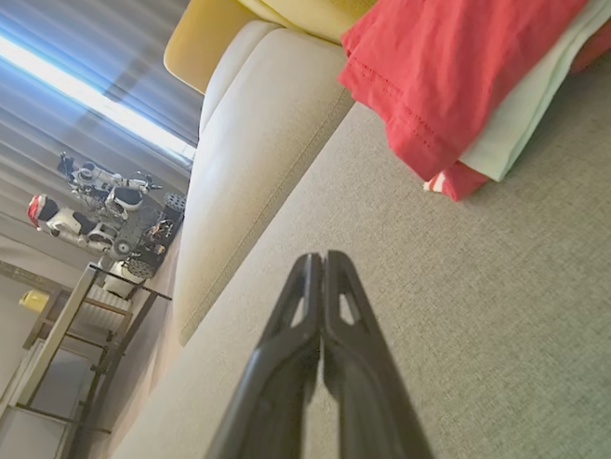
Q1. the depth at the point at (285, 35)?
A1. 1.247 meters

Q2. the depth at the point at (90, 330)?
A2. 3.229 meters

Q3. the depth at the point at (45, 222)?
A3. 3.626 meters

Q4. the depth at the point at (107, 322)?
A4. 3.352 meters

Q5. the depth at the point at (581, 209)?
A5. 0.164 meters

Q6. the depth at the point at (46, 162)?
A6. 3.760 meters

